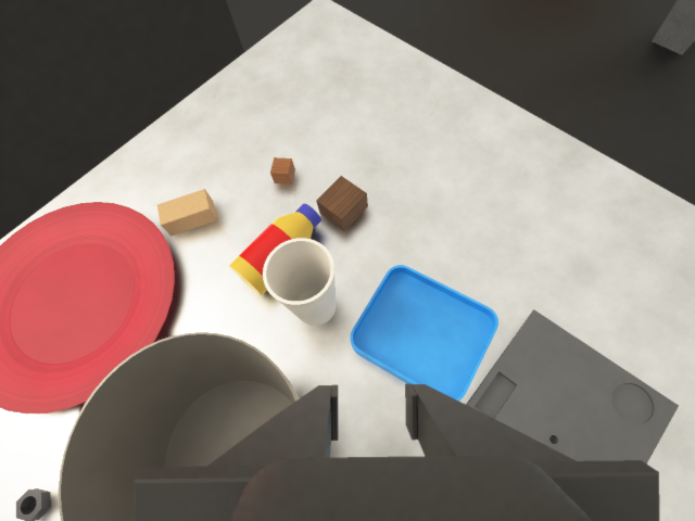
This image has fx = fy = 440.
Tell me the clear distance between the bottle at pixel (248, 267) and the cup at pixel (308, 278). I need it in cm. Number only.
2.3

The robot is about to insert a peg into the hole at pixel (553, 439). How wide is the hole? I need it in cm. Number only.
0.8

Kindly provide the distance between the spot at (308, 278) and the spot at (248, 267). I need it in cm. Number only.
6.7

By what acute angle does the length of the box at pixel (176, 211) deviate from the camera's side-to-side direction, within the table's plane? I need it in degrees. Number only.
19

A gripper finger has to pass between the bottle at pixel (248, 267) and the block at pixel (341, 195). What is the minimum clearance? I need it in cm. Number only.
1.3

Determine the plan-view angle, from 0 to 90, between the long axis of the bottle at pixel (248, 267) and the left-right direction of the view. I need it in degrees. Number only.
49

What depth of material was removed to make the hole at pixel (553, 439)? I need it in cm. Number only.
0.8

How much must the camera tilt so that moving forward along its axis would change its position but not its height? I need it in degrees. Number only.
65

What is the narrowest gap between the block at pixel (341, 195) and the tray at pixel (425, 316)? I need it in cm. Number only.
8.0

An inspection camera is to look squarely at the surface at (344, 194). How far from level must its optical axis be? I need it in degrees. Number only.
90

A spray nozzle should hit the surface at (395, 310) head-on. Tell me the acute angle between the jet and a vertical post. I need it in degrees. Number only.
0

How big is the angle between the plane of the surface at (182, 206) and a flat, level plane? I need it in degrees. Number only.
0

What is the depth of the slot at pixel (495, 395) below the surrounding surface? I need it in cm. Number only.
0.7

